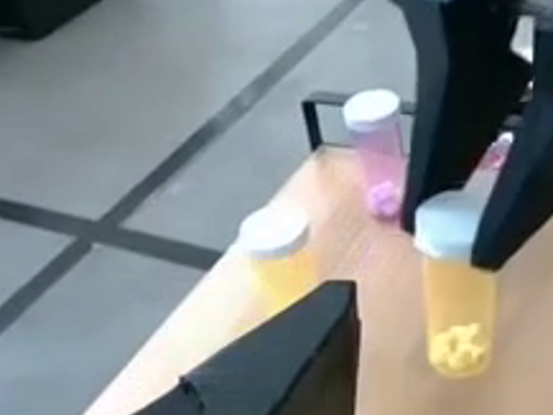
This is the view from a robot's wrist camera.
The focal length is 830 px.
The distance between the lens and point x=149, y=288 is six feet.
The photo places point x=340, y=16 at a depth of ten feet.
Point x=47, y=395 appears at a camera distance of six feet.
Measured point to point, point x=90, y=166 and the yellow medicine bottle at x=457, y=327 are seven feet apart.
